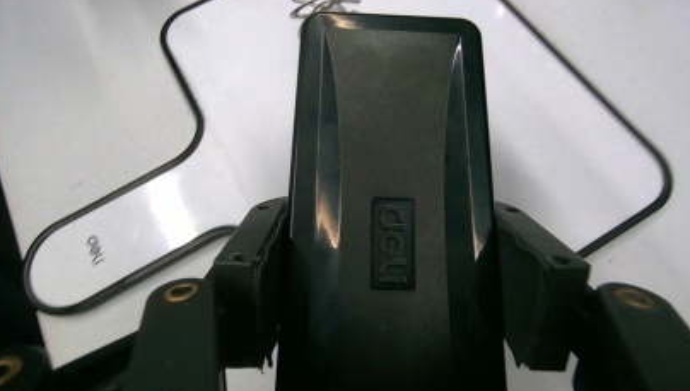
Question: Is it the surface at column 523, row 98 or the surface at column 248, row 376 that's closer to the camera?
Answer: surface at column 248, row 376

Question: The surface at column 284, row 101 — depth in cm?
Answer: 17.4

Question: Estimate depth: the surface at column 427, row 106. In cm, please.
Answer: 8.3

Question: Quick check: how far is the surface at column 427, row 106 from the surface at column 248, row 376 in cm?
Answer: 10.8

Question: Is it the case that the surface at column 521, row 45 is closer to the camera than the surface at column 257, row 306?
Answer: No

